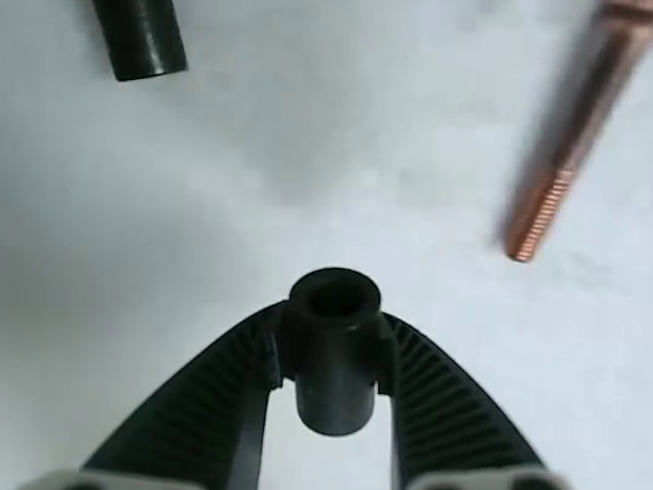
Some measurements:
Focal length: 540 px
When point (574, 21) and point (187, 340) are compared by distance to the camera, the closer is point (574, 21).
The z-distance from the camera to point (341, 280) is 12 cm.
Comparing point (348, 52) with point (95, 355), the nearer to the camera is point (348, 52).
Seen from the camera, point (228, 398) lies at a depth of 10 cm.
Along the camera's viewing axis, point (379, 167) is 15 cm out.
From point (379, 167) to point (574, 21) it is 6 cm.
